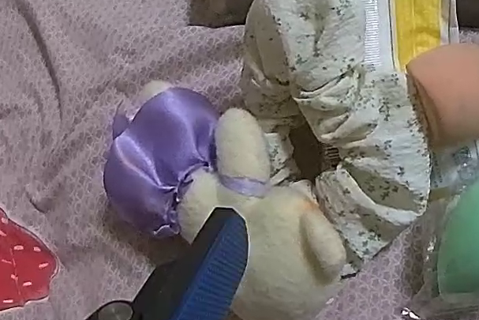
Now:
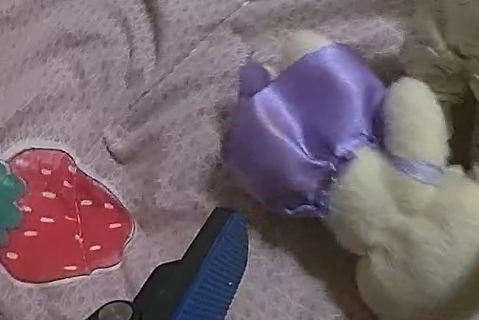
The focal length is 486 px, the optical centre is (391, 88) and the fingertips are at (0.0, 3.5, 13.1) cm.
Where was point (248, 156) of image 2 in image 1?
[115, 189]
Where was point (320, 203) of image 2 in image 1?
[172, 221]
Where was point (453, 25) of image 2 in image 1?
[266, 58]
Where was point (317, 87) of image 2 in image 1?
[159, 125]
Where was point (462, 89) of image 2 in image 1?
[297, 112]
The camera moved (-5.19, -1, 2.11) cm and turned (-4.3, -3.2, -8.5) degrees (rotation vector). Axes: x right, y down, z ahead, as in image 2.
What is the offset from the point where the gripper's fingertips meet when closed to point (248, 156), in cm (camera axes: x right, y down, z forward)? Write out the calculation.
In image 1: (115, 189)
Lens distortion: too large to triangulate
Depth by eye ≈ 14.1 cm
Right of the camera ≈ -4.3 cm
Down from the camera ≈ 2.0 cm
From the fingertips = (right, down, depth) - fingertips = (-4.3, 2.0, 14.1) - (0.0, 3.5, 13.1) = (-4.3, -1.5, 1.0) cm
Between the fingers? maybe
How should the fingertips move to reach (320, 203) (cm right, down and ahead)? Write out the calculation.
In image 1: (172, 221)
Lens distortion: too large to triangulate
Depth by eye ≈ 13.8 cm
Right of the camera = (x - centre x) * depth / focal length = (320 - 391) * 13.8 / 486 = -2.0 cm
Down from the camera = (y - centre y) * depth / focal length = (203 - 88) * 13.8 / 486 = 3.3 cm
From the fingertips = (right, down, depth) - fingertips = (-2.0, 3.3, 13.8) - (0.0, 3.5, 13.1) = (-2.0, -0.2, 0.7) cm
Between the fingers? maybe
